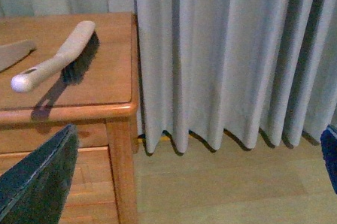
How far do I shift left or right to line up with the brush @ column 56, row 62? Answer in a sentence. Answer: The lateral move that lines the hand up with the brush @ column 56, row 62 is 7.0 in left.
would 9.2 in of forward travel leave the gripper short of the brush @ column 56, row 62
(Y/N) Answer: Y.
